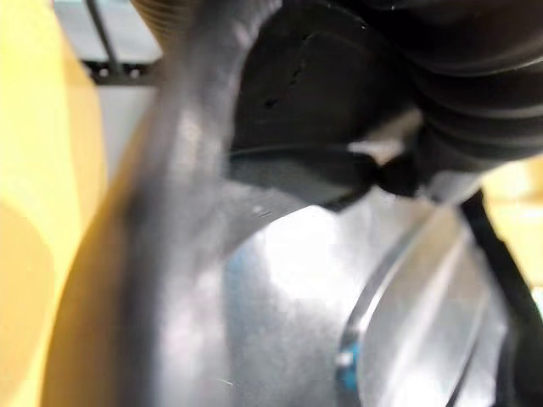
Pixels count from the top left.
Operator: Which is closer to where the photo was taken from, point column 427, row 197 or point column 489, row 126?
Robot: Point column 489, row 126
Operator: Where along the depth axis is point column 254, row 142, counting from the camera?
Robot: 11 cm
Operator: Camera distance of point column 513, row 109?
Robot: 7 cm
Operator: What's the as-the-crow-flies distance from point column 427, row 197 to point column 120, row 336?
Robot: 12 cm
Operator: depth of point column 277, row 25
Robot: 8 cm
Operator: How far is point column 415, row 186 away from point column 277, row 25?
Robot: 8 cm
